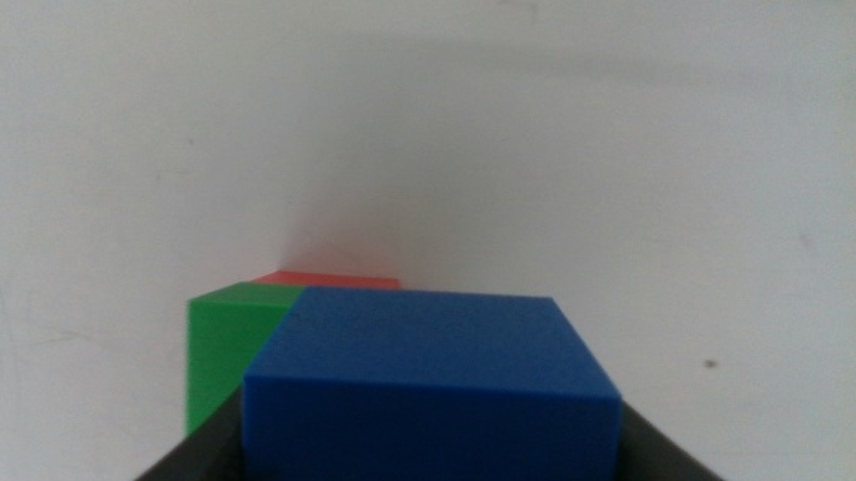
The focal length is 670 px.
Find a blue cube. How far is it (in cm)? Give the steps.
Location: (433, 404)
Edges: (244, 403), (620, 408)
Size in the image = √((620 - 244)² + (408 - 403)²) = 376 px
Actual size ≈ 5.3 cm
Distance = focal length × actual size / size in the image = 670 × 5.3 / 376 = 9.4 cm
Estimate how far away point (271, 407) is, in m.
0.095
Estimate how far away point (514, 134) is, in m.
0.265
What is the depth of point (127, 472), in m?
0.277
